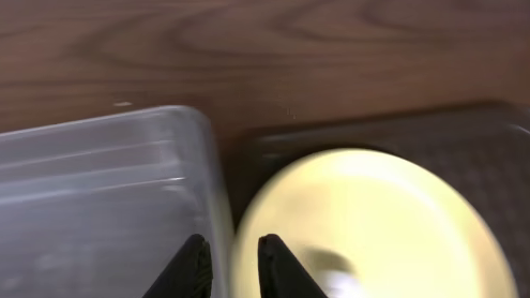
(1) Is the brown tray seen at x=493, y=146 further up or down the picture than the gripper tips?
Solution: In the picture, the brown tray seen at x=493, y=146 appears further up.
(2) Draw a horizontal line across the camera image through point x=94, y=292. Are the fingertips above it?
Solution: Yes.
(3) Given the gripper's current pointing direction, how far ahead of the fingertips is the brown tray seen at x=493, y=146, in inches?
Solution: Around 7.5 inches forward.
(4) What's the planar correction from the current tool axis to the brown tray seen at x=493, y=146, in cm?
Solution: Shift 22.6 centimetres right and 7.2 centimetres down.
